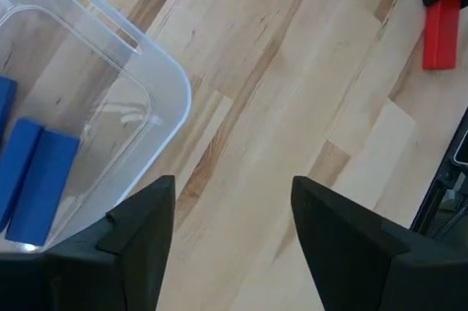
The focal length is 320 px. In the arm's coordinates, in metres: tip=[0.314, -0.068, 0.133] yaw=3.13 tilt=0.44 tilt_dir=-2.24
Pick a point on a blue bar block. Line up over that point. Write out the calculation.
Blue bar block: pixel (57, 145)
Spot straight below the gripper: (171, 160)
Offset right in the picture ≈ -0.080 m
Offset up in the picture ≈ 0.013 m
Picture right, in the arm's axes = (cos(yaw), sin(yaw)) = (cos(3.13), sin(3.13)) = (-1.000, 0.012)
Picture up, in the arm's axes = (-sin(yaw), cos(yaw)) = (-0.012, -1.000)
Move = offset right × picture right + offset up × picture up = -0.080 × (-1.000, 0.012) + 0.013 × (-0.012, -1.000) = (0.080, -0.014) m
Goal = tip + move = (0.314, -0.068) + (0.080, -0.014) = (0.394, -0.082) m
Distance to move = √(0.080² + (-0.014)²) = 0.081 m
Already lined up (within 0.02 m)? 0.081 ≥ 0.02, so no
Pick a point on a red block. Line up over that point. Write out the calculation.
Red block: pixel (438, 55)
Spot straight below the gripper: (171, 160)
Offset right in the picture ≈ 0.262 m
Offset up in the picture ≈ 0.099 m
Picture right, in the arm's axes = (cos(yaw), sin(yaw)) = (cos(3.13), sin(3.13)) = (-1.000, 0.012)
Picture up, in the arm's axes = (-sin(yaw), cos(yaw)) = (-0.012, -1.000)
Move = offset right × picture right + offset up × picture up = 0.262 × (-1.000, 0.012) + 0.099 × (-0.012, -1.000) = (-0.263, -0.096) m
Goal = tip + move = (0.314, -0.068) + (-0.263, -0.096) = (0.051, -0.164) m
Distance to move = √((-0.263)² + (-0.096)²) = 0.280 m
Already lined up (within 0.02 m)? 0.280 ≥ 0.02, so no
